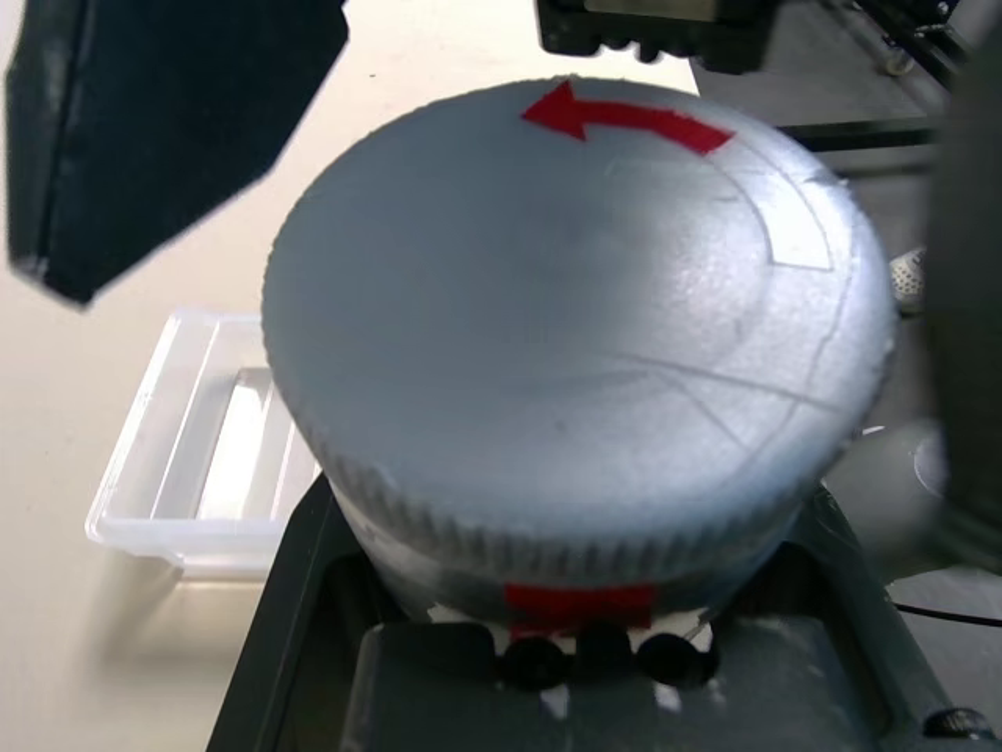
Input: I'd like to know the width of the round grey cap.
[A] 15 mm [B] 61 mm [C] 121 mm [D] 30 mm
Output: B
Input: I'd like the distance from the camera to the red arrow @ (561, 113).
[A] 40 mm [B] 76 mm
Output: B
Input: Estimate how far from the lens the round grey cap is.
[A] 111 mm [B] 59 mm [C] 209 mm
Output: B
